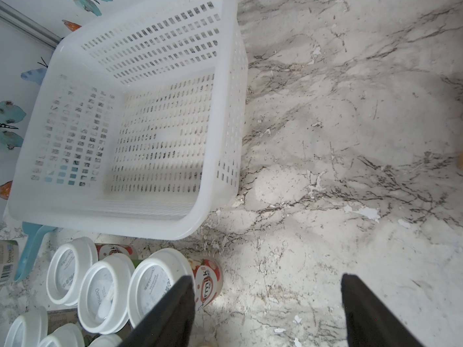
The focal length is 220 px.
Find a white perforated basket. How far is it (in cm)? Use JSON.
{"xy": [130, 156], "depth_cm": 37.1}
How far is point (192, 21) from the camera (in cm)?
27.8
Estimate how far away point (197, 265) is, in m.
0.23
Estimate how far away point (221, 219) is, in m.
0.28
